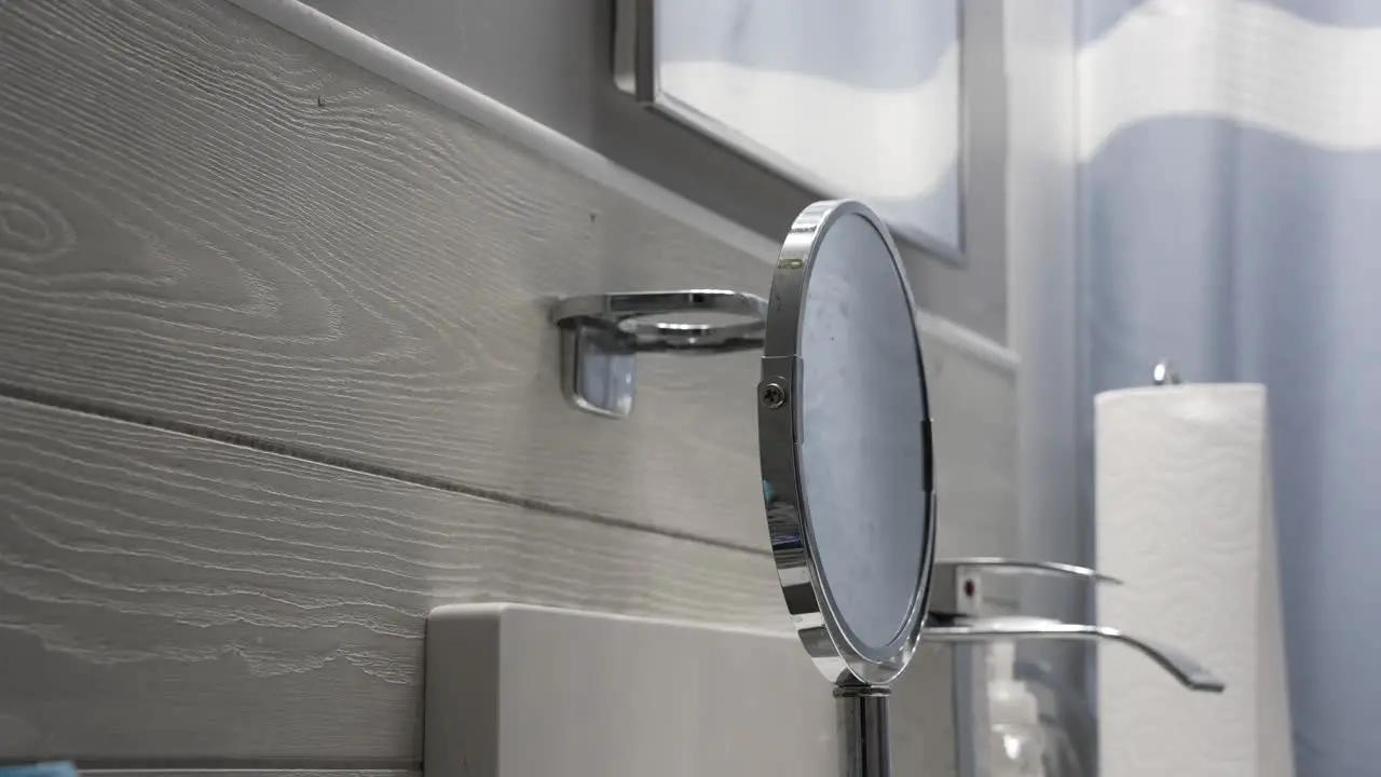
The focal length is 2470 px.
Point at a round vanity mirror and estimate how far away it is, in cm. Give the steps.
Location: (846, 446)
Edges: (833, 205), (862, 682)
Apparent size = sqrt((862 - 833)^2 + (682 - 205)^2) = 478 px
True size ≈ 17.0 cm
Distance from the camera = focal length * true size / apparent size = 2470 * 17.0 / 478 = 87.8 cm
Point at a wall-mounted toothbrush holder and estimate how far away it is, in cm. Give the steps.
Location: (634, 334)
Edges: (562, 362), (767, 305)
Apparent size = sqrt((767 - 562)^2 + (362 - 305)^2) = 213 px
True size ≈ 8.6 cm
Distance from the camera = focal length * true size / apparent size = 2470 * 8.6 / 213 = 99.7 cm
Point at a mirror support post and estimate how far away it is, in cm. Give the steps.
Location: (863, 731)
Edges: (859, 684), (867, 776)
Apparent size = sqrt((867 - 859)^2 + (776 - 684)^2) = 92 px
True size ≈ 3.2 cm
Distance from the camera = focal length * true size / apparent size = 2470 * 3.2 / 92 = 85.9 cm
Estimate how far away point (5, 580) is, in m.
0.738
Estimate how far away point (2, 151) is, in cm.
74.6
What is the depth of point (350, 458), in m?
0.866
